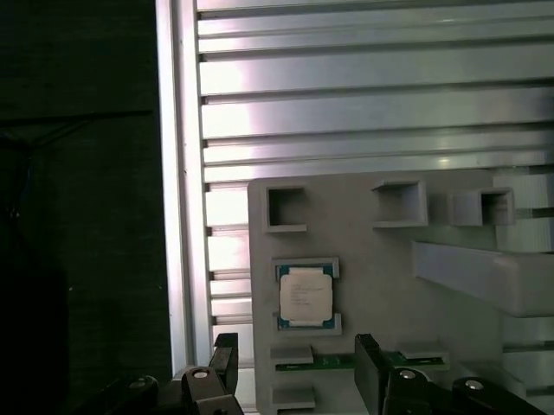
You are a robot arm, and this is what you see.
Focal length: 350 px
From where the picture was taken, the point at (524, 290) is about 16 centimeters away.
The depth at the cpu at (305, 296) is 28 centimeters.
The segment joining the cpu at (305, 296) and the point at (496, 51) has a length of 28 centimeters.
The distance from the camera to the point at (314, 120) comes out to 31 centimeters.
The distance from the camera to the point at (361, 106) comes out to 31 centimeters.
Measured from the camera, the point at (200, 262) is 31 centimeters away.
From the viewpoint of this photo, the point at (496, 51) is 31 centimeters away.
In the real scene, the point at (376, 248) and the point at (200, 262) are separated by 16 centimeters, point to point.
